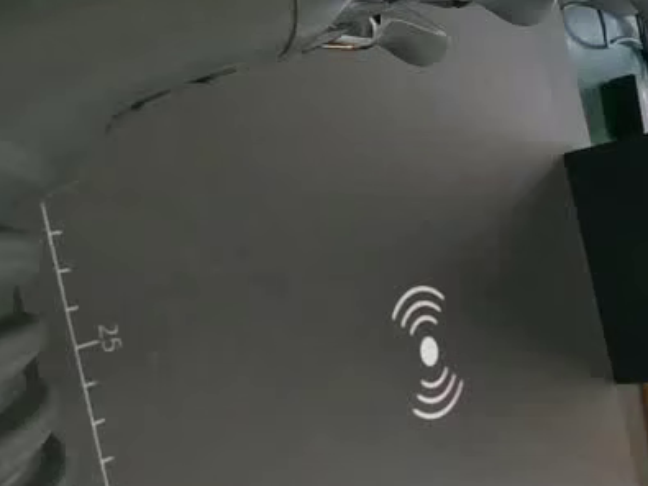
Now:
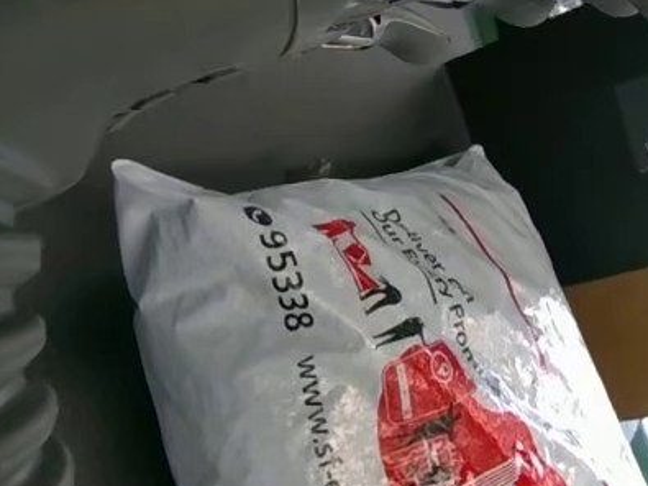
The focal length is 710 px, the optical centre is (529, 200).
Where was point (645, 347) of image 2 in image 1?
out of view
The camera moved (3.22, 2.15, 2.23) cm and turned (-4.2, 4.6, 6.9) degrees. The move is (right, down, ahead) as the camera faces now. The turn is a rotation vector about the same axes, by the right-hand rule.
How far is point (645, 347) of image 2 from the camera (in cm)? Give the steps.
Same point in image 1: out of view, so can't triangulate
Depth by eye ≈ 52.3 cm
